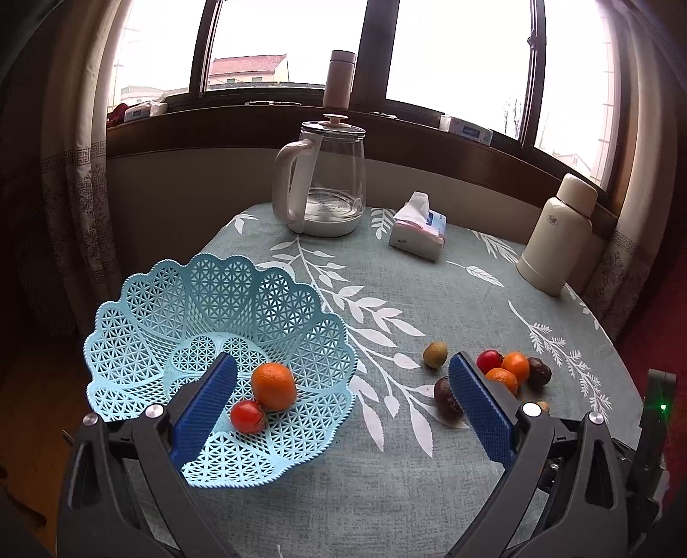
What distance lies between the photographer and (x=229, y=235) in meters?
0.389

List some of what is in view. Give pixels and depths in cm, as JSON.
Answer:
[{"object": "blue basket", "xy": [142, 309], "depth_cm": 19.0}, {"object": "tomato", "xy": [248, 416], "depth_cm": 16.5}]

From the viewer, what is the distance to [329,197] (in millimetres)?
436

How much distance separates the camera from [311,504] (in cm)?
13.5

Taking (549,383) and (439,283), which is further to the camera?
(439,283)

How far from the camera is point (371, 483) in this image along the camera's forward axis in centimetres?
15.4

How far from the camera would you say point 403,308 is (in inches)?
12.88

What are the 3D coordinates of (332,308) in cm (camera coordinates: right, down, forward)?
(-1.0, 3.1, 31.0)

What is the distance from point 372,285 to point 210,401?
0.943 ft

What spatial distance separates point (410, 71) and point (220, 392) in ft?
2.855

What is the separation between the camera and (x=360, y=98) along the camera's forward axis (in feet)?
2.060

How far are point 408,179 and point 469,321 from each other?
43.2 centimetres

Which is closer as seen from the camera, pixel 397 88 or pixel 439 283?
pixel 439 283

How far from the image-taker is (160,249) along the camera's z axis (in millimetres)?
735

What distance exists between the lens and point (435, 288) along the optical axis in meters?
0.367

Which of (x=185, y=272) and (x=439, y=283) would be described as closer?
(x=185, y=272)

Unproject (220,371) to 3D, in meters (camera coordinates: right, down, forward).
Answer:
(-0.049, 0.037, 0.096)

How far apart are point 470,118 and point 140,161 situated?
1.036 m
